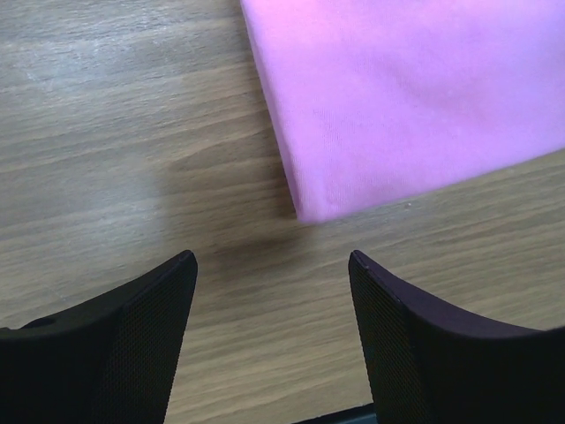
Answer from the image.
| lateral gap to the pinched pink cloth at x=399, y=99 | Right 5.9 centimetres. |
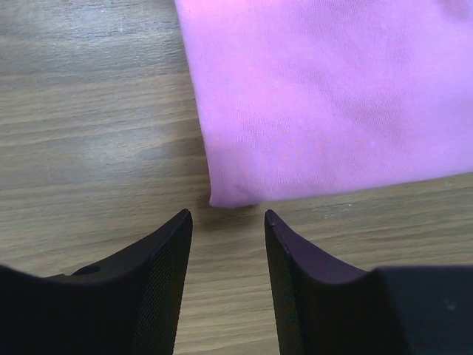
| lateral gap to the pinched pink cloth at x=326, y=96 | Right 4.9 centimetres. |
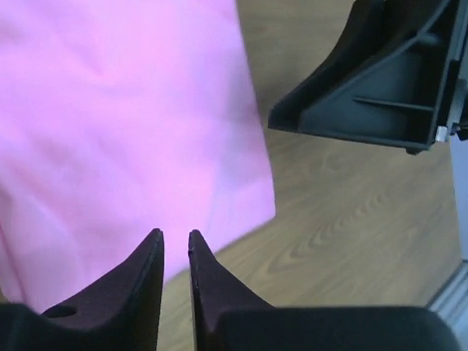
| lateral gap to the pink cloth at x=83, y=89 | Left 5.3 centimetres. |
